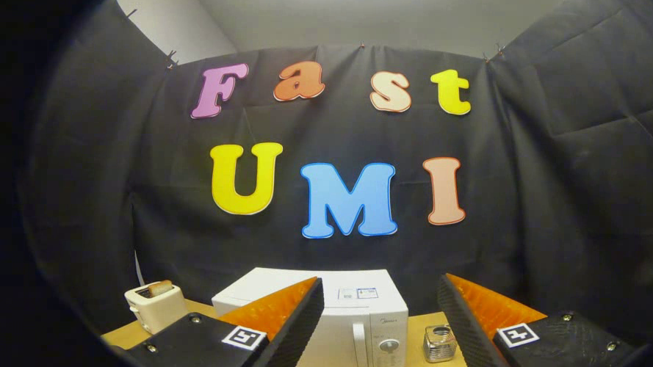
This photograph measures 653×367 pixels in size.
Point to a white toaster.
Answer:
(156, 304)

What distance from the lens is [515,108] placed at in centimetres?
69.3

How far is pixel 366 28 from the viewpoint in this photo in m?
1.642

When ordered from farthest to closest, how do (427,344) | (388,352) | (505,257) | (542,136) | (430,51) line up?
1. (430,51)
2. (505,257)
3. (542,136)
4. (427,344)
5. (388,352)

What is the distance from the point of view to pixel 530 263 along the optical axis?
540 millimetres

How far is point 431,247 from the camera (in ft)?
2.602

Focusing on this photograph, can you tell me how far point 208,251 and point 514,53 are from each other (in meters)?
1.579

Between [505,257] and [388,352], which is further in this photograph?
[505,257]

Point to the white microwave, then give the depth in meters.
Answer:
(340, 321), 0.370 meters

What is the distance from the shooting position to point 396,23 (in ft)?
5.000

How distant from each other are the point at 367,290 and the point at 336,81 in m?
0.910

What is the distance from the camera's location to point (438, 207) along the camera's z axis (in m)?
0.817

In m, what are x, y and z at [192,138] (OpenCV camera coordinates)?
(-0.614, -0.222, 0.940)

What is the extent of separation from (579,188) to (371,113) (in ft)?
2.655

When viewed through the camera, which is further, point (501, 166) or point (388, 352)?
point (501, 166)

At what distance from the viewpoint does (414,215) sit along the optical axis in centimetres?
82.5

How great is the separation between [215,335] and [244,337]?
0.013 m

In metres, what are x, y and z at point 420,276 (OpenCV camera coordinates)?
(0.329, 0.398, 0.775)

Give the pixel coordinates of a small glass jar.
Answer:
(439,343)

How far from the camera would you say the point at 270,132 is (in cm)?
93.3
